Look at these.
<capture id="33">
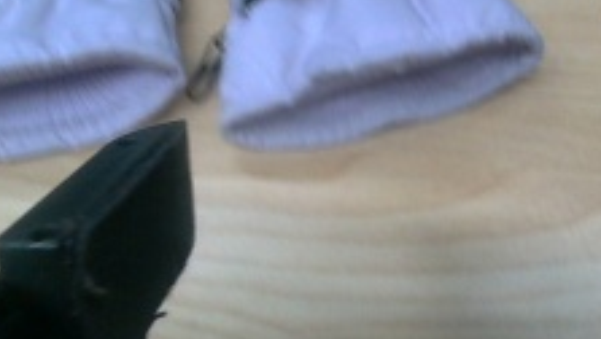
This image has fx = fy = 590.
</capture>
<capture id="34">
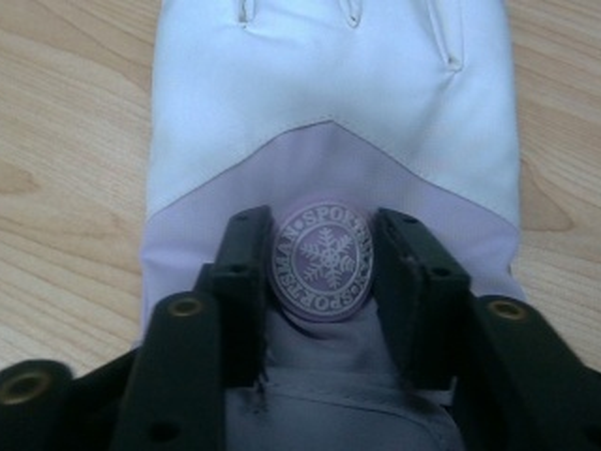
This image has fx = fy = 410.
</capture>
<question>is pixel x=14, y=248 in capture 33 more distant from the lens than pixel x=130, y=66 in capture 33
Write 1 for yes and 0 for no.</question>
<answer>0</answer>
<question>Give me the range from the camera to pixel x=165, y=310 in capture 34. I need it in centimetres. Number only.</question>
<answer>6.7</answer>
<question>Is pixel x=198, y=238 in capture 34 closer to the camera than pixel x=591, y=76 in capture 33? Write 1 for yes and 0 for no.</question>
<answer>1</answer>
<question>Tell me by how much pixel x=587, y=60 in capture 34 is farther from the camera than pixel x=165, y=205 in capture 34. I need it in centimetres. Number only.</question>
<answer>6.4</answer>
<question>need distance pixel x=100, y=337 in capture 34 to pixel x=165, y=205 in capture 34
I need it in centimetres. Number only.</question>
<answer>4.9</answer>
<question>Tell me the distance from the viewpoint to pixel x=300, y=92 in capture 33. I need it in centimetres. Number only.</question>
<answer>19.1</answer>
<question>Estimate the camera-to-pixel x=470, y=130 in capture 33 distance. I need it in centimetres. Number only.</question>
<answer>21.0</answer>
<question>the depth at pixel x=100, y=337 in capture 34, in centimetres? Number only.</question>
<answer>11.5</answer>
